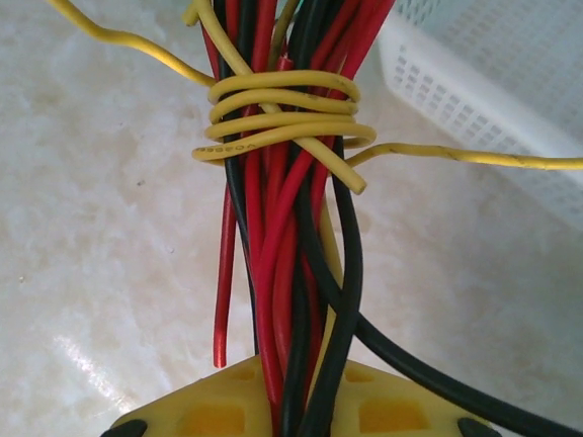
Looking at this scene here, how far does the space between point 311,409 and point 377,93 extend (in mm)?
296

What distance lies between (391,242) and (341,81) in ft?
0.734

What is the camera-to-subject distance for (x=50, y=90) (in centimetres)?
32.3

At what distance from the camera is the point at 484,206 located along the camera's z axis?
0.965 feet

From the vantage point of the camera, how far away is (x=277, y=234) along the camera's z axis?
76mm

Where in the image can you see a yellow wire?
(281,111)

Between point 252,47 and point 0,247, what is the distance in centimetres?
29.8

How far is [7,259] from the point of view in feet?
0.935

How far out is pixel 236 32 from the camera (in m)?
0.079

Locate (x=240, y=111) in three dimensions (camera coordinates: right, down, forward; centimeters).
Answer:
(-1.0, -2.1, 8.0)

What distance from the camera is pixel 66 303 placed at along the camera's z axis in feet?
0.906

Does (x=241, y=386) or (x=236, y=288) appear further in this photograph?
(x=236, y=288)

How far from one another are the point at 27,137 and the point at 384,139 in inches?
10.99

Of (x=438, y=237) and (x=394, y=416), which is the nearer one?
(x=394, y=416)

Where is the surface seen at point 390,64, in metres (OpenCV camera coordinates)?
(0.068, -0.106, 0.274)

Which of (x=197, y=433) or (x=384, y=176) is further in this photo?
(x=384, y=176)

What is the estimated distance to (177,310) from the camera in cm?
27.5

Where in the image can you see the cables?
(292, 244)

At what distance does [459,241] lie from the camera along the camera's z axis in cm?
28.7

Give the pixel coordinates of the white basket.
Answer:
(514, 91)
